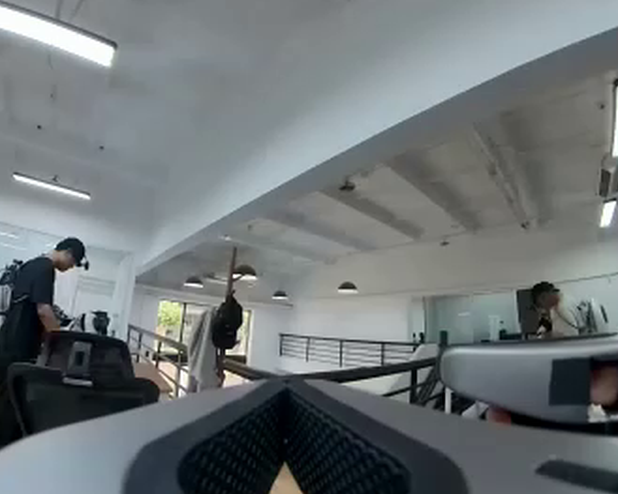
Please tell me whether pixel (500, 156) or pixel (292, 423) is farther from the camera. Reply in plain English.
Comparing pixel (292, 423) and pixel (500, 156), the more distant object is pixel (500, 156).
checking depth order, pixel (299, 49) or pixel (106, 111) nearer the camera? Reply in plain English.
Weighing pixel (299, 49) against pixel (106, 111) for camera distance, the nearer is pixel (299, 49).
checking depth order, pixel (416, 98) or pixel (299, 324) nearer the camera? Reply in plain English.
Of pixel (416, 98) and pixel (299, 324), the one in front from the camera's view is pixel (416, 98).
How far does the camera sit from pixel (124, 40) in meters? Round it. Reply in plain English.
Pixel (124, 40) is at a depth of 2.1 m.
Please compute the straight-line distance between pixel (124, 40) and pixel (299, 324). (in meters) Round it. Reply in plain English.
Pixel (124, 40) and pixel (299, 324) sit about 6.7 m from each other.
